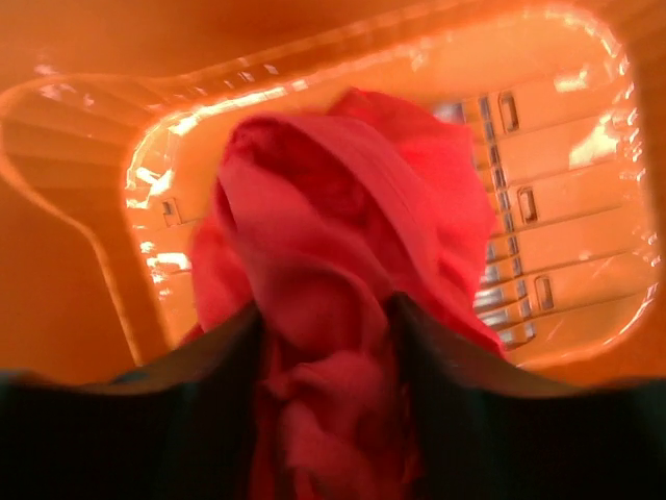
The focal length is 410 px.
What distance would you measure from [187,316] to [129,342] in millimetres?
46

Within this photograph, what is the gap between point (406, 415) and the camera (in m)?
0.132

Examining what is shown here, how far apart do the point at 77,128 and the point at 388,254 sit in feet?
0.601

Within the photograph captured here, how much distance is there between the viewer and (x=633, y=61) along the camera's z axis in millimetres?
257

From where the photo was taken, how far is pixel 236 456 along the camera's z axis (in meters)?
0.106

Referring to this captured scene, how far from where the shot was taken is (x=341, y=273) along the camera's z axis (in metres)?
0.143

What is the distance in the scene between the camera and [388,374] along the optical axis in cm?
13.5

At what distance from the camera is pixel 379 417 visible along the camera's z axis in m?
0.128

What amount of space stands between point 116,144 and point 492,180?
249 millimetres

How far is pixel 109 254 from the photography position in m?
0.255

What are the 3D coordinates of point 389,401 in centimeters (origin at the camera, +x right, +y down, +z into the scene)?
(1.8, 4.7, 13.1)

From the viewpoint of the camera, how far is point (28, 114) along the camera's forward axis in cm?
18.7

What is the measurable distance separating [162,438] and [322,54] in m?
0.244

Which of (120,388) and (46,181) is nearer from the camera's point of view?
(120,388)

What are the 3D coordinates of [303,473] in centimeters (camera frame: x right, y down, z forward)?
(-0.9, 6.4, 11.9)

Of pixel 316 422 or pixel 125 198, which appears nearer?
pixel 316 422

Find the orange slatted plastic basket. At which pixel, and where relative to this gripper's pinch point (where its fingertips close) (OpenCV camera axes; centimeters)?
[88, 219], offset (-14.6, -3.9, 9.3)

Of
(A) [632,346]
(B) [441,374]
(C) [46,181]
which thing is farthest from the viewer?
(A) [632,346]
